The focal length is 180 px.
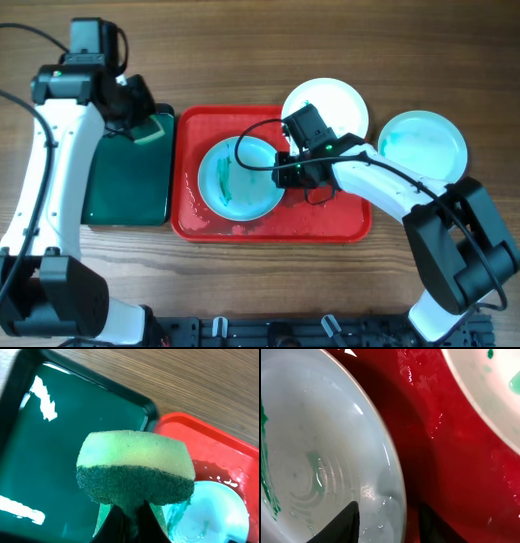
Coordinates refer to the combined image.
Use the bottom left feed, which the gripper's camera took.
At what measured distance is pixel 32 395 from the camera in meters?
0.242

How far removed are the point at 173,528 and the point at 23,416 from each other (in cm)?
29.3

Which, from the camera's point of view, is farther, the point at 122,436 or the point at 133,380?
the point at 133,380

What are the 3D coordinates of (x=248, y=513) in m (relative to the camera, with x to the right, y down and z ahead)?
(0.219, 0.124, 0.315)

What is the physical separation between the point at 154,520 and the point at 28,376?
25.2 centimetres

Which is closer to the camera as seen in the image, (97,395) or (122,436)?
(122,436)

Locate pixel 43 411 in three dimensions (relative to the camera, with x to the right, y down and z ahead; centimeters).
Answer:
(-12.1, -4.8, 24.7)

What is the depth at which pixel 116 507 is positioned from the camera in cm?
8.1

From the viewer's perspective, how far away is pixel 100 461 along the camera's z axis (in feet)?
0.260

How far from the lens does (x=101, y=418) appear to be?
25.9cm

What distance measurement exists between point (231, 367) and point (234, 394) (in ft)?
0.146

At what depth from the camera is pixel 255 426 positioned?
0.299 meters

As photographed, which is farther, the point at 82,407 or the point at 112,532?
the point at 82,407

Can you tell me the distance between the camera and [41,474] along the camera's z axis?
0.258m

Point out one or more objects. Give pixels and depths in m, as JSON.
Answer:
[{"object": "dark green tray", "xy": [40, 457], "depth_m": 0.255}, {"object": "green-and-yellow sponge", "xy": [135, 475], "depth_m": 0.079}]

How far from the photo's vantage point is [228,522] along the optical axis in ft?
1.002

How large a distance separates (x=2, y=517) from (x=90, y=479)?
0.855ft

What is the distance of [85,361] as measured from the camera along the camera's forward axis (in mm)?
251
